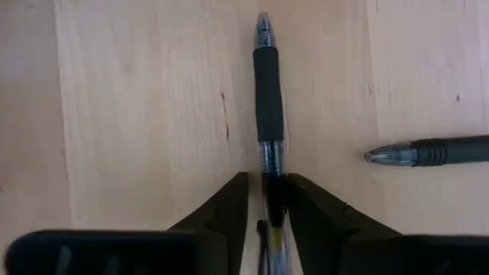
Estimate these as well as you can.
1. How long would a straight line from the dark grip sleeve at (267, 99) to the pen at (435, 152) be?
2.5 inches
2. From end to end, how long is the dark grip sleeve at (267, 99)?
1.3 inches
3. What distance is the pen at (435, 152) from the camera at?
3.5 inches
